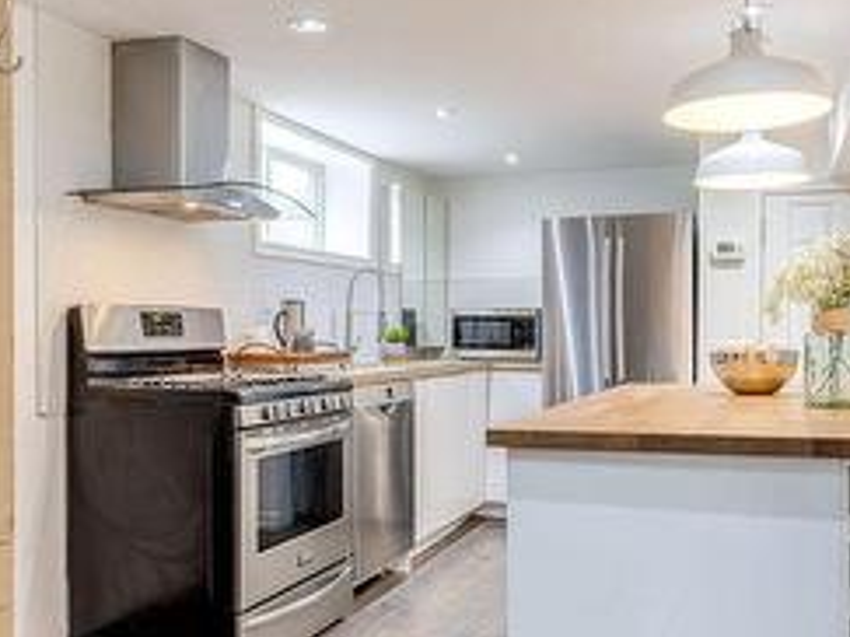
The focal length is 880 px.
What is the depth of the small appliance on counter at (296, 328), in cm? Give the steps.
Edge pixels: (293, 298), (293, 352)
Real size ≈ 25.0 cm
Apparent size = 352 − 298 = 54 px
Depth = focal length × real size / apparent size = 880 × 25.0 / 54 = 407.4 cm
